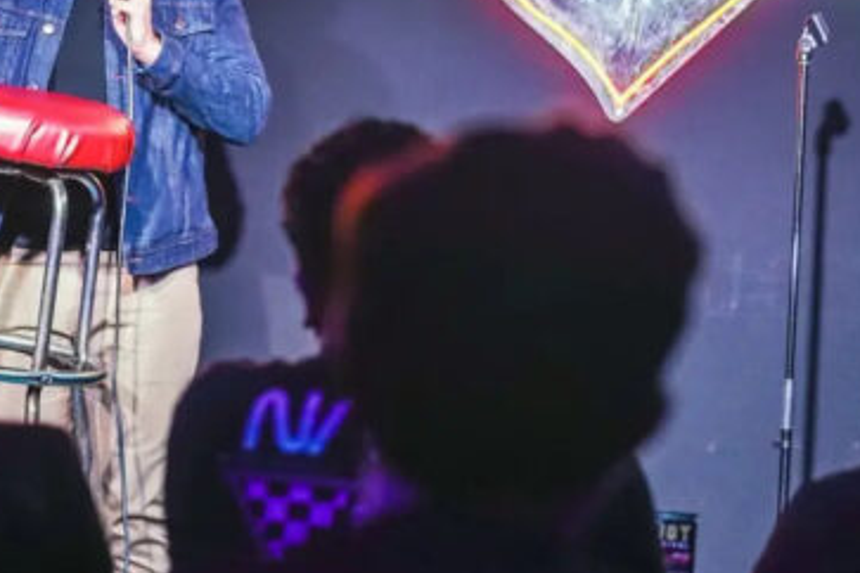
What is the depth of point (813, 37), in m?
5.293
